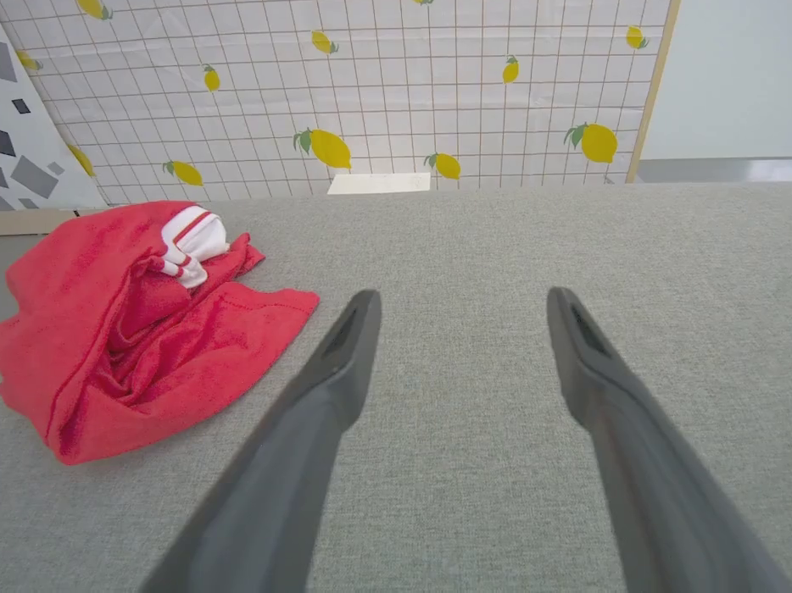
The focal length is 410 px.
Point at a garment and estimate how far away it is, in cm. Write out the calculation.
Pixel: (140, 340)
Endpoints: (31, 420), (225, 236)
Span in the image = sqrt((225 - 31)^2 + (420 - 236)^2) = 267 px
Physical span ≈ 15.8 cm
Depth = focal length * physical span / span in the image = 410 * 15.8 / 267 = 24.3 cm
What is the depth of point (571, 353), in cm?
8.5
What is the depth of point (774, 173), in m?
1.176
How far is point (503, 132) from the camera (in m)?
0.889
